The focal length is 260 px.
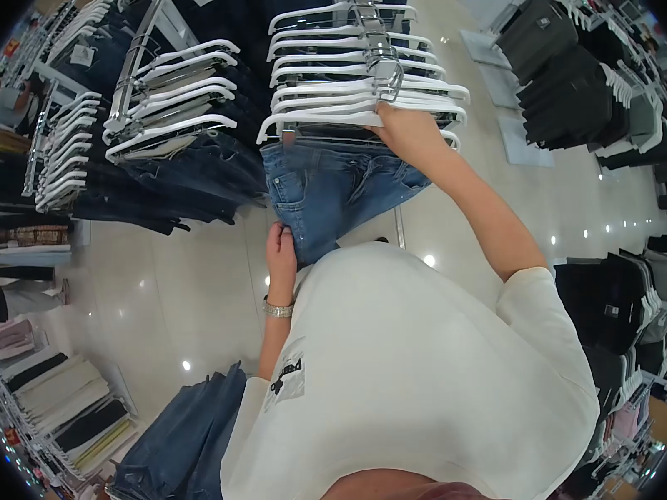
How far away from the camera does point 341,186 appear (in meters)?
0.501

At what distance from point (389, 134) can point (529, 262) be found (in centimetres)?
29.9

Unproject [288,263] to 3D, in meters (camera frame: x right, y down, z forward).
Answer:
(-0.083, 0.025, 0.463)

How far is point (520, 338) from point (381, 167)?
0.366 metres

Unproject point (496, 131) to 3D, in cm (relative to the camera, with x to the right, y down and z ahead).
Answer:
(123.7, -89.4, 149.2)

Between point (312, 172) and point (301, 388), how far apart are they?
0.357m

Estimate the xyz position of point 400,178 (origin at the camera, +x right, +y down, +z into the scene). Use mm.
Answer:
(137, -145, 493)

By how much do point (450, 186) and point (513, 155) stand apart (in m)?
1.777

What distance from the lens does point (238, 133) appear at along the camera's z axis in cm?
53.5

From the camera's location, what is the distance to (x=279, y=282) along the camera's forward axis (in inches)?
18.34

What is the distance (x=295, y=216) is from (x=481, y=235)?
0.320 metres

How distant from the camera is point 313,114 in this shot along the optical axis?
367mm

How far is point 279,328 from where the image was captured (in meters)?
0.462

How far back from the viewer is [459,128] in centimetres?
152.4

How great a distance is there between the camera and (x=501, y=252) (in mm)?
337

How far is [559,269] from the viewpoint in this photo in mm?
1136

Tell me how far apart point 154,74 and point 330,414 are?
0.694 metres

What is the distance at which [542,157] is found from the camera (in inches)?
59.70
